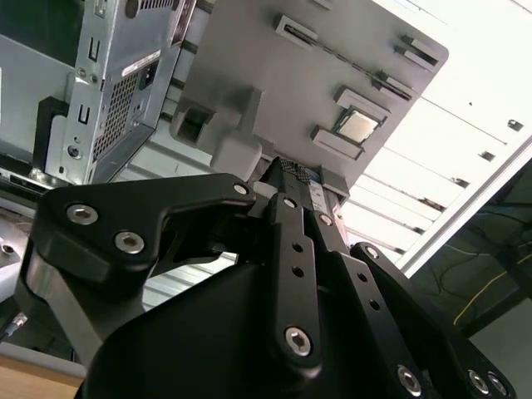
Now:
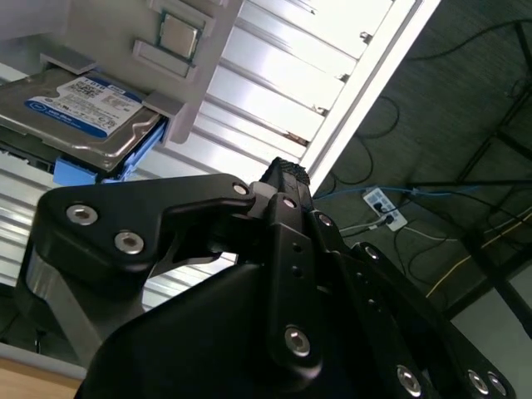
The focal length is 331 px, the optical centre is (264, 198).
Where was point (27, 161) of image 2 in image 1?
hidden
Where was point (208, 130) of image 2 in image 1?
[355, 198]
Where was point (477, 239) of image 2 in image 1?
[512, 255]
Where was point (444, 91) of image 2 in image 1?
hidden
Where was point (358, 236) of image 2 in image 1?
hidden
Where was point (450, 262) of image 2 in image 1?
[481, 275]
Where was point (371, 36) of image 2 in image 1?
[520, 125]
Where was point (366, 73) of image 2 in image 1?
[508, 154]
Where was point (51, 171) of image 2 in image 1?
hidden
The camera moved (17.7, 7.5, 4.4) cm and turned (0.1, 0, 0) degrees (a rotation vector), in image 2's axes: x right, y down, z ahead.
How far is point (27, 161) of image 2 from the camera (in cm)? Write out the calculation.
Match in image 1: hidden, so can't triangulate
Depth by eye ≈ 22.0 cm
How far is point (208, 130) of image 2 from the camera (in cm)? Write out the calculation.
Match in image 1: (355, 198)
Lens distortion: small
With the camera's turn undone = (355, 198) rotated by (-0.1, 0, 0) degrees = (355, 199)
Shift in x = 355 − 208 = 147 px
Pixels from centre = 355 − 264 = 91 px
Depth = (focal length × move right − pixels from centre × move ahead) ÷ shift = (331 × 17.7 − 91 × 4.4) ÷ 147 = (5858.7 − 400.4) ÷ 147 = 5458.3 ÷ 147 = 37.1 cm
